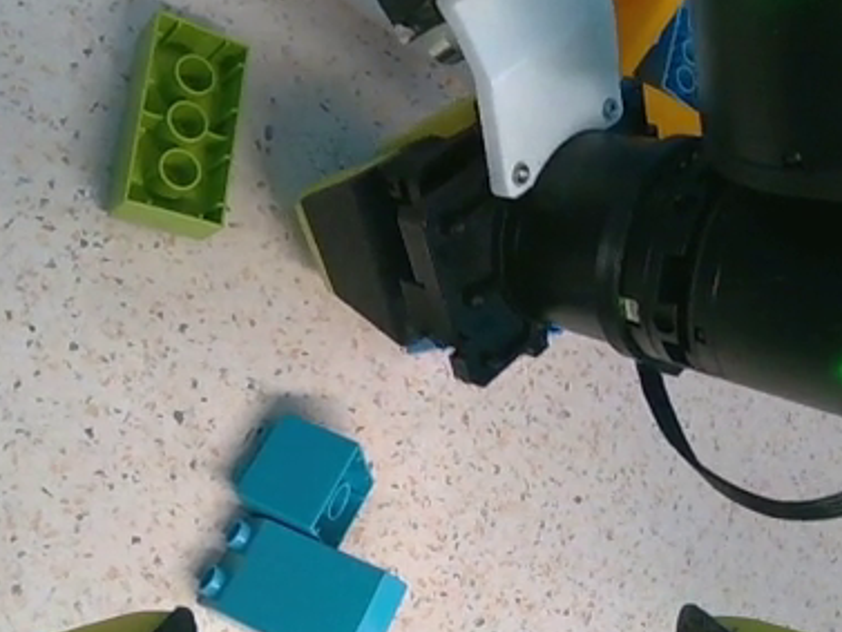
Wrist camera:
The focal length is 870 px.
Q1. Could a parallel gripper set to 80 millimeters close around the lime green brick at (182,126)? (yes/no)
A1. Yes

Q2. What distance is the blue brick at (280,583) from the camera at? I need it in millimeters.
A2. Approx. 261 millimeters

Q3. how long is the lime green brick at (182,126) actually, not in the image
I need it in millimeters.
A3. Approx. 66 millimeters

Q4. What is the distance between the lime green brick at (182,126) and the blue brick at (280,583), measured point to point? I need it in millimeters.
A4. Approx. 145 millimeters

